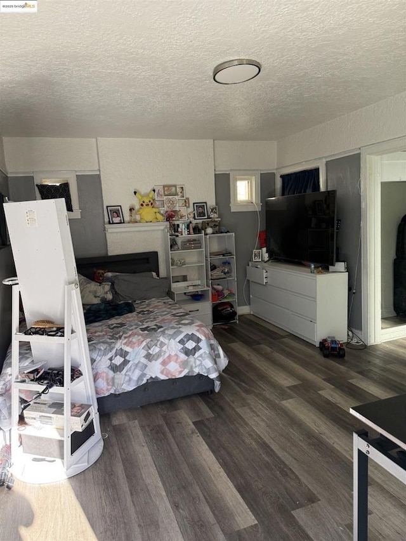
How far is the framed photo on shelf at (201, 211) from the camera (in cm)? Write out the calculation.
Opposite edges: (200, 201), (200, 219)
True span ≈ 24.5 cm
Span in the image = 219 − 201 = 18 px
Focal length ≈ 370 px
Depth = focal length × true span / span in the image = 370 × 24.5 / 18 = 503.6 cm
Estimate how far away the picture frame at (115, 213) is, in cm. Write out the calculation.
Opposite edges: (115, 205), (115, 224)
True span ≈ 24.3 cm
Span in the image = 224 − 205 = 19 px
Depth = focal length × true span / span in the image = 370 × 24.3 / 19 = 473.2 cm
